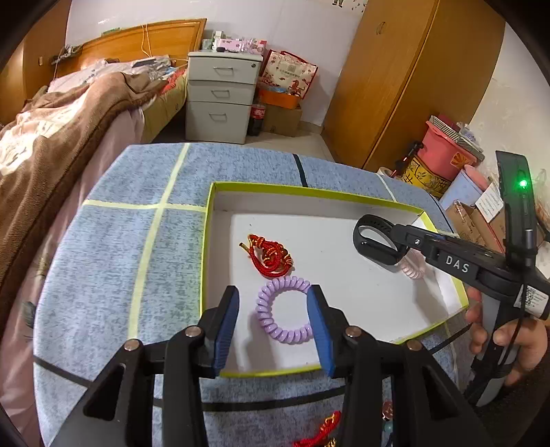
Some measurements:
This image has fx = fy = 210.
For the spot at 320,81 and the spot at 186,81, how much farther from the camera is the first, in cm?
40.6 centimeters
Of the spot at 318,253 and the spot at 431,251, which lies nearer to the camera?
the spot at 431,251
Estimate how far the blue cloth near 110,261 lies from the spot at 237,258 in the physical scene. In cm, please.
11.2 centimeters
